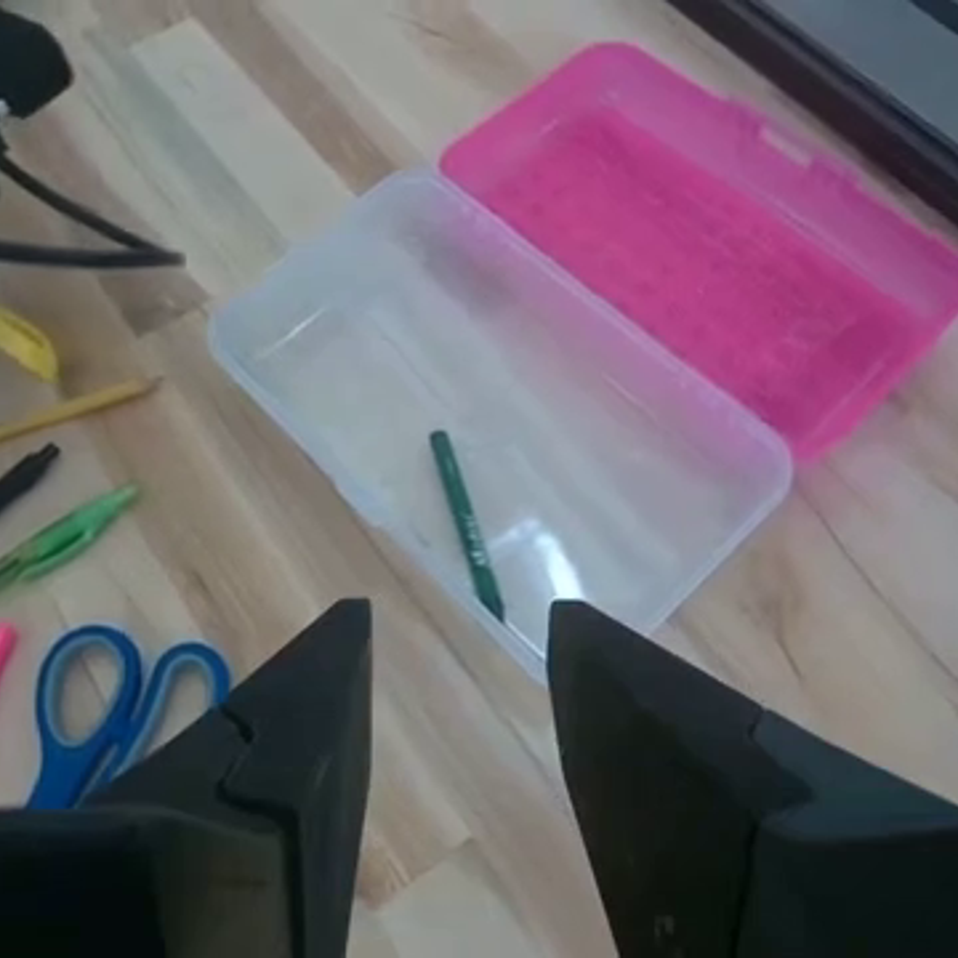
**Question:** How much reach is still needed along the approach axis to get level with the dark green pen near (459, 496)? Use a full sentence.
**Answer:** Along the gripper's pointing direction, the dark green pen near (459, 496) lies ahead of the fingertips by 9.3 in.

